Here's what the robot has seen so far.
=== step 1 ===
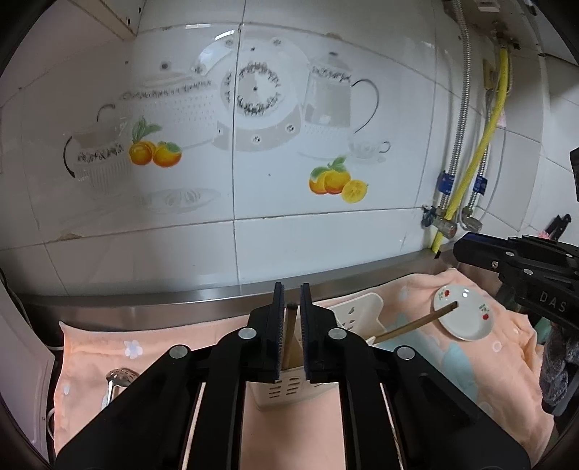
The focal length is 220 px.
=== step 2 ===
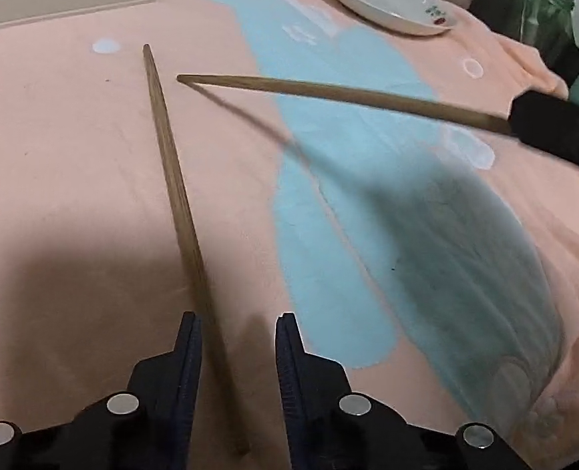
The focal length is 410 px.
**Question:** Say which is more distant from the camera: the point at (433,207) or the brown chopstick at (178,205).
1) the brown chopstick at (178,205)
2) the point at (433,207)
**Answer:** 2

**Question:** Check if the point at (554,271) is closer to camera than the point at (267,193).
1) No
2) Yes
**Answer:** 1

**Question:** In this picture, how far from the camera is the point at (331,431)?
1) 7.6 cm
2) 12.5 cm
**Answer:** 1

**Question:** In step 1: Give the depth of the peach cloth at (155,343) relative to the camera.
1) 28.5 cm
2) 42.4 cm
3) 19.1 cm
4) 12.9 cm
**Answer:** 1

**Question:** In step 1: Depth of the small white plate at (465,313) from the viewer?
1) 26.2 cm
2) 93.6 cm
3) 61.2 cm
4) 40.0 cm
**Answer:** 4

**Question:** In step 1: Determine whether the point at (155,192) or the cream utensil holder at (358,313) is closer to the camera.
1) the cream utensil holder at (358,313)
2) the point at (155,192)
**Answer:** 2

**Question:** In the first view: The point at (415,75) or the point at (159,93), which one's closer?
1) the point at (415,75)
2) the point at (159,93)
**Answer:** 2

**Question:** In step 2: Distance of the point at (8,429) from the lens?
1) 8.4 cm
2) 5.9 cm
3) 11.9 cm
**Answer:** 2

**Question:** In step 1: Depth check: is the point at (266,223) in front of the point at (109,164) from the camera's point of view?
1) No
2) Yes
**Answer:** 1

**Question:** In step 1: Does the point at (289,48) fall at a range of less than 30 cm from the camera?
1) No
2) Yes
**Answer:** 2

